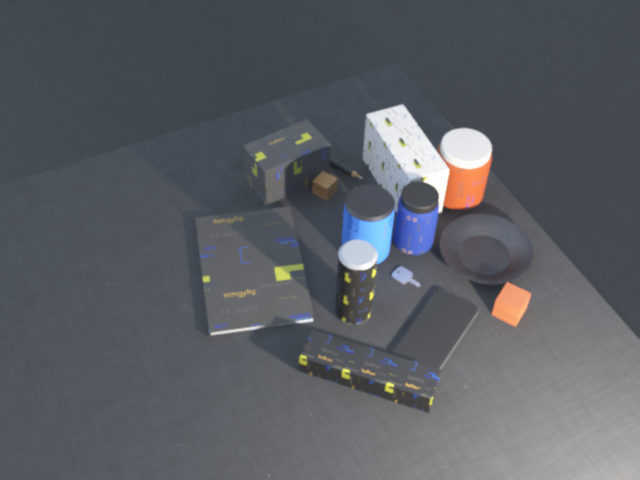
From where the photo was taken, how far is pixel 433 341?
124.7 cm

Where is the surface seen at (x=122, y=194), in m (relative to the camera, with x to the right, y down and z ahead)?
(-0.321, -0.074, 1.431)

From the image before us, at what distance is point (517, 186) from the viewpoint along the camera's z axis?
93.74 inches

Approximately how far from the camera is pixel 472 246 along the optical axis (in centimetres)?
136.9

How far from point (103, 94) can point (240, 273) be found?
1.458 metres

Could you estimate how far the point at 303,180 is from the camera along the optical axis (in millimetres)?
1431

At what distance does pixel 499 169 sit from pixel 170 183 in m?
1.227

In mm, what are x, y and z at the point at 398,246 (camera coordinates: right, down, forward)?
(121, 10, 1357)

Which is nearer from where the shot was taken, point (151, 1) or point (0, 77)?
point (0, 77)

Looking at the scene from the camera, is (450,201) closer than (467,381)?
No

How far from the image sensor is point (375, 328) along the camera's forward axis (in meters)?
1.269

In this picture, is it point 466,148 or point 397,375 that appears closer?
point 397,375

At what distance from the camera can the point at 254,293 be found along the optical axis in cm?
129.4

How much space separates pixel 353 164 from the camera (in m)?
1.487

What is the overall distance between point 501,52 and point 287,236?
1.634m

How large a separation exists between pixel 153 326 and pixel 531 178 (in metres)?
1.431

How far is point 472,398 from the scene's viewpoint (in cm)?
119.7

